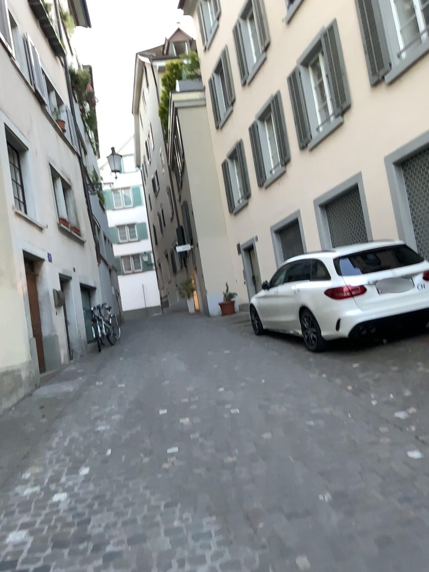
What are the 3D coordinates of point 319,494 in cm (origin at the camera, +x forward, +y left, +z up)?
(265, -59, -119)

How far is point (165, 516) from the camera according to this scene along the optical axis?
262 centimetres

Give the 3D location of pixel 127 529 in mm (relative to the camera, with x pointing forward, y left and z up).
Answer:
(2523, 455, -1320)

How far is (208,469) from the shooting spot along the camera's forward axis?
3180mm

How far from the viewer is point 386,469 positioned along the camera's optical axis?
9.27 ft

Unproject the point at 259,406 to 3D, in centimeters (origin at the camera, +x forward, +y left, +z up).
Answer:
(440, -42, -117)

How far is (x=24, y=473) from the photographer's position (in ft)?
11.6

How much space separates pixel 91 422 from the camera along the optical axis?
4645mm

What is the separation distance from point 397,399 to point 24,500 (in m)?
2.95

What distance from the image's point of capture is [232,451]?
3.44 m

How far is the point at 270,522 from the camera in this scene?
95.2 inches

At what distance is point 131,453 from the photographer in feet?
11.9

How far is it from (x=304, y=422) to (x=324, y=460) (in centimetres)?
76

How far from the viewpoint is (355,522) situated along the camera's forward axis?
2.31m
